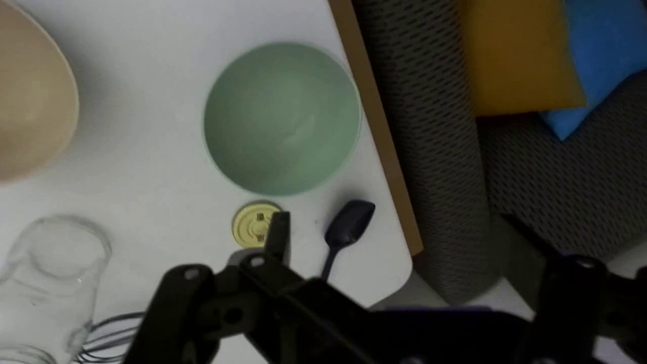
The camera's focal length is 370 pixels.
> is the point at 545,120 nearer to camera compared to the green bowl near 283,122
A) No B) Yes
A) No
